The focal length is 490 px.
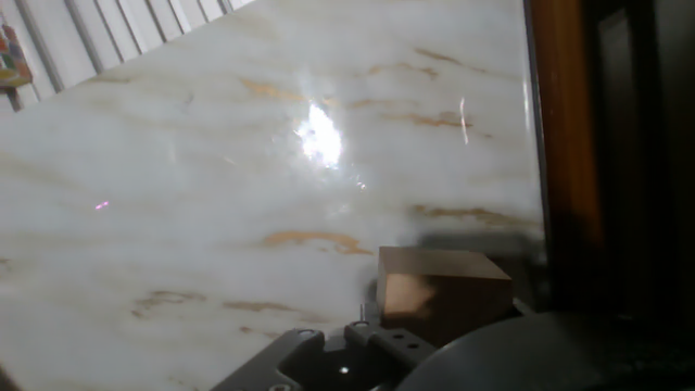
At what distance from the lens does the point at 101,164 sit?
485 millimetres

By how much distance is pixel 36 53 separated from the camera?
0.481 meters

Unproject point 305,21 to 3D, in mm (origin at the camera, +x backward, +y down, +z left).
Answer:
(-479, -172, 48)

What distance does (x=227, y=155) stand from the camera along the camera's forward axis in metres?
0.484

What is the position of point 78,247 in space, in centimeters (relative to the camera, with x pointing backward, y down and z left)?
(-48.7, 4.9, 27.2)

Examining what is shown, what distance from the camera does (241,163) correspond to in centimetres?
48.5

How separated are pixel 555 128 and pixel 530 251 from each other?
121 mm

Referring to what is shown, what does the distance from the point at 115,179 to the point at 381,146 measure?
26.4 centimetres

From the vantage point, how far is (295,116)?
48.3 cm

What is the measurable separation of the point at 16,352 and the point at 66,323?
5.9 centimetres

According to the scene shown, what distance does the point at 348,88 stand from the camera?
482 mm

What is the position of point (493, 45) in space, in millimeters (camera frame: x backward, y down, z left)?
(-479, -148, -135)

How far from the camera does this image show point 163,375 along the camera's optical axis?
0.490 m

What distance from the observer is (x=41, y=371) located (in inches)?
19.25

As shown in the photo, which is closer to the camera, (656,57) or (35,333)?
(656,57)

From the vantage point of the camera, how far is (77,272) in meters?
0.487

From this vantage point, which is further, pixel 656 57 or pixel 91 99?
pixel 91 99

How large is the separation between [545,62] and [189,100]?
0.344 m

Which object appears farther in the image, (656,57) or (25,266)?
(25,266)

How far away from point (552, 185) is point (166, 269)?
386mm

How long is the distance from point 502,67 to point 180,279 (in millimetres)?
378
